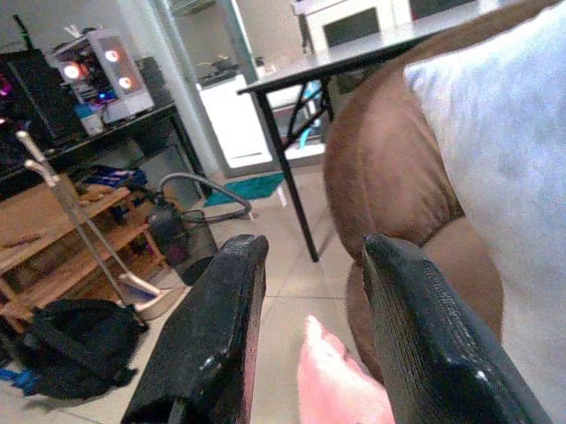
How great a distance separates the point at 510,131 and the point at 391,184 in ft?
1.266

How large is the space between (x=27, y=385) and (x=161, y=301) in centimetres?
46.2

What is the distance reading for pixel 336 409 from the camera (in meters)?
0.504

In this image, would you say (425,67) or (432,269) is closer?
(432,269)

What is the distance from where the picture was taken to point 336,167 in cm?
64.1

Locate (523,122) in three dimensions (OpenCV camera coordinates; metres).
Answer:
(0.161, -0.062, 0.242)

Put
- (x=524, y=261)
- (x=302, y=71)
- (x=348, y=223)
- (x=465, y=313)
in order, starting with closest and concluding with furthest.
(x=465, y=313) → (x=524, y=261) → (x=348, y=223) → (x=302, y=71)

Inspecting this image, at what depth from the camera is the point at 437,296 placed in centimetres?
6.6

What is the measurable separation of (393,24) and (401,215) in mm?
1073

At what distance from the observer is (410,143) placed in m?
0.662

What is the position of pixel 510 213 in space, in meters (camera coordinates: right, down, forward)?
(0.160, 0.000, 0.256)

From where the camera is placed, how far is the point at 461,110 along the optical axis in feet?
0.932

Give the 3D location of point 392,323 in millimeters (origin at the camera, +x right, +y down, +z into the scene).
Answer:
(23, 24, 78)

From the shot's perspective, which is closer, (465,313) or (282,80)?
(465,313)

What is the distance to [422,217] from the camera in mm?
676

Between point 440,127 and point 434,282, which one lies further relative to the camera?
point 440,127

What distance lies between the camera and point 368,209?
0.625 m

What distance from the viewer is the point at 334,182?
0.642 meters

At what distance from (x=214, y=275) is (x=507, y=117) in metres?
0.257

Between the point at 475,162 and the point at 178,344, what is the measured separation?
10.93 inches

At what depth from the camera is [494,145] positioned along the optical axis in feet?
0.849

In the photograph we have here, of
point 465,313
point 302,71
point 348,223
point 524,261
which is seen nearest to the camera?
point 465,313
